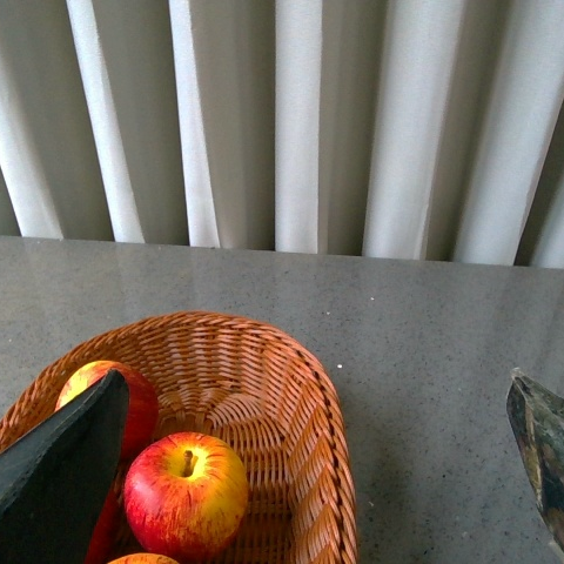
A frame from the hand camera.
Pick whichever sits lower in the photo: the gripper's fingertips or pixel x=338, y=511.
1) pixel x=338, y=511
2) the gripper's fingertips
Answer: 1
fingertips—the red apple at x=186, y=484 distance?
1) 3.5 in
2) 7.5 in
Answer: 2
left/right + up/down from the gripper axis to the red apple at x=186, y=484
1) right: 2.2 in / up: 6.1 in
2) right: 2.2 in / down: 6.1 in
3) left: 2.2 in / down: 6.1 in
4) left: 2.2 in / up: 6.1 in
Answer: 3
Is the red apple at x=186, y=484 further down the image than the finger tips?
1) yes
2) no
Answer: 1
